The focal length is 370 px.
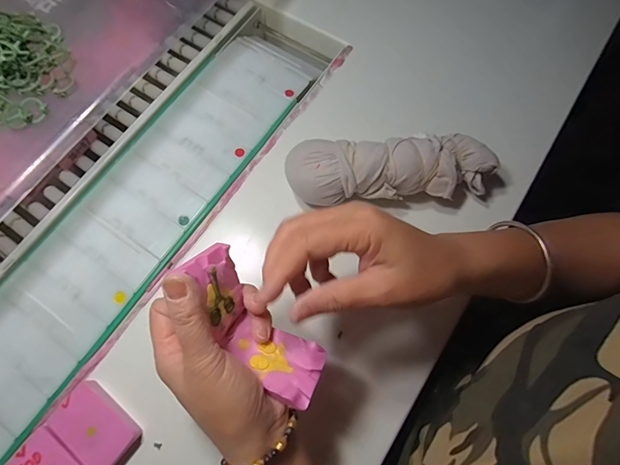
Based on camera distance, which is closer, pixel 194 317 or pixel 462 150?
pixel 194 317

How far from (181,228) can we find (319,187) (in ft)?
0.48

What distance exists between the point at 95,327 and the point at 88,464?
11.1 cm

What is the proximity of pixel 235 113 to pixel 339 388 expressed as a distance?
12.02 inches

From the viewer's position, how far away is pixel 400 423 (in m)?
0.33

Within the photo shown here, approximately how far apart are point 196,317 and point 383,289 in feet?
0.37

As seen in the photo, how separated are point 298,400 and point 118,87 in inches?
15.98

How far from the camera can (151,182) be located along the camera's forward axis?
0.38m

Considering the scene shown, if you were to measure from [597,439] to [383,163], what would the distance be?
0.24 metres

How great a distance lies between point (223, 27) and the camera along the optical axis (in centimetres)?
45.8

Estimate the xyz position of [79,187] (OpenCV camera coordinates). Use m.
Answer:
(-0.253, -0.050, 0.382)

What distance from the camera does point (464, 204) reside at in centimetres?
39.5

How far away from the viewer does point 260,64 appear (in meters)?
0.43

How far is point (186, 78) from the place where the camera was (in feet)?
1.40

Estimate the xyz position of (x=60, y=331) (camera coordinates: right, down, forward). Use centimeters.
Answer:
(-23.4, 9.2, 32.5)

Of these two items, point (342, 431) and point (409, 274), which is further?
point (342, 431)

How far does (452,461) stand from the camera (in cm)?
24.3

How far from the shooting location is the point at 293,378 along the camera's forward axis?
0.24 metres

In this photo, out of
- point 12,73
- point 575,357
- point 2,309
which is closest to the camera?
point 575,357

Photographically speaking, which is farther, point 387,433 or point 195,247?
point 195,247

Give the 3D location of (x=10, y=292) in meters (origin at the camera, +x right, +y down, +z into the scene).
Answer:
(-0.293, 0.058, 0.335)

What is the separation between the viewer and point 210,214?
37.7 cm

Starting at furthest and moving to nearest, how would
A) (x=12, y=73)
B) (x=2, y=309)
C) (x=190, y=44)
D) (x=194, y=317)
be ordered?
(x=190, y=44) > (x=2, y=309) > (x=12, y=73) > (x=194, y=317)
